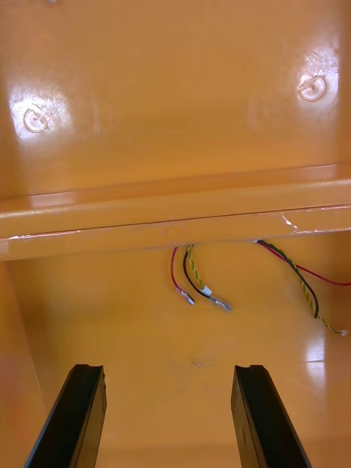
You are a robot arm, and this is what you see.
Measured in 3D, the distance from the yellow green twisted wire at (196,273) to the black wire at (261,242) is 2.3in.
